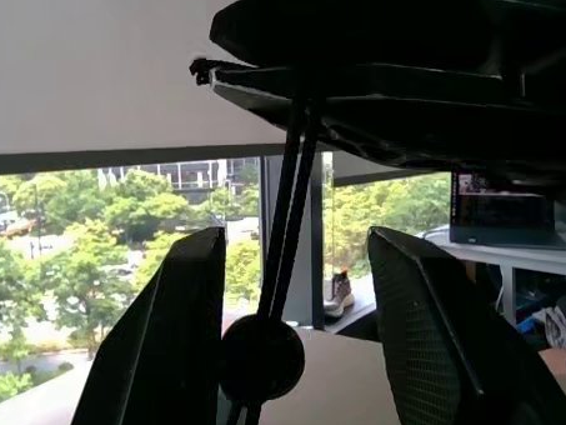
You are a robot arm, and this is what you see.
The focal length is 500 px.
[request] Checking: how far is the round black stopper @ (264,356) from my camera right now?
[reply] 3.7 in
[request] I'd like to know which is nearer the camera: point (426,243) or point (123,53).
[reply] point (426,243)
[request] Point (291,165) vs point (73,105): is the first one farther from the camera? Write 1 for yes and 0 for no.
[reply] 0
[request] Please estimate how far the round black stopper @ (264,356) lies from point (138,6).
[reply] 24.0 in
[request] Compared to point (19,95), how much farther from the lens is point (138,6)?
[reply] 4.3 in
